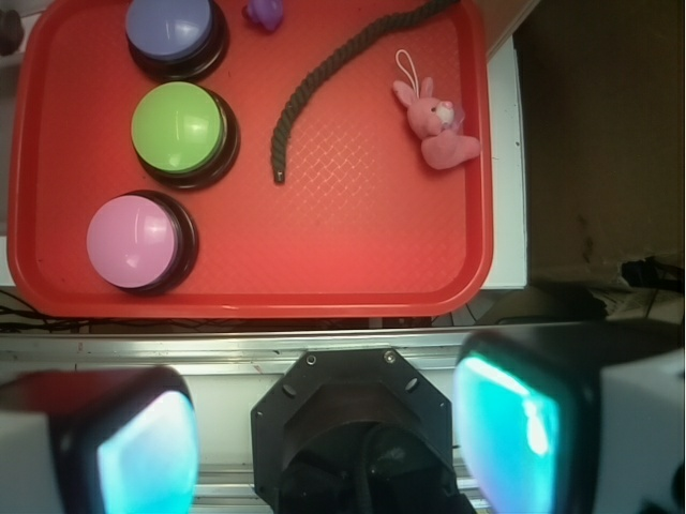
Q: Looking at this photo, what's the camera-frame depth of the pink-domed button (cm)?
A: 25.4cm.
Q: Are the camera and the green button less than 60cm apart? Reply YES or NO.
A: YES.
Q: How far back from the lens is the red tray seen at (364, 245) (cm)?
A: 30.0cm.
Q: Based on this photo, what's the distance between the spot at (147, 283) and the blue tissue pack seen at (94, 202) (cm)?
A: No blue tissue pack in view, so I can't say.
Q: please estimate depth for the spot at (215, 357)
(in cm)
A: 28.8cm.
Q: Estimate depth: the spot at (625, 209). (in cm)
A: 26.9cm.
